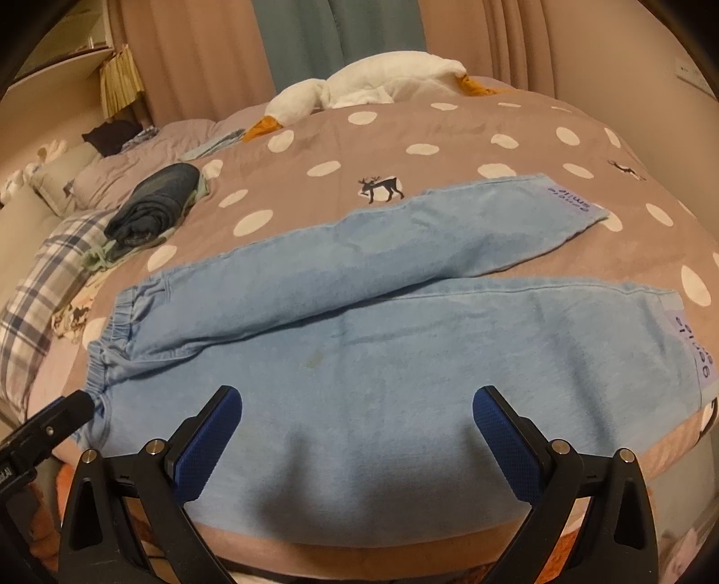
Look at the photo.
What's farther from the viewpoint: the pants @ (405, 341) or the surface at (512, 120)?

The surface at (512, 120)

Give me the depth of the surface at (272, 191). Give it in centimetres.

Approximately 45.9 cm

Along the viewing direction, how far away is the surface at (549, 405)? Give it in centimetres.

Approximately 13.7 cm

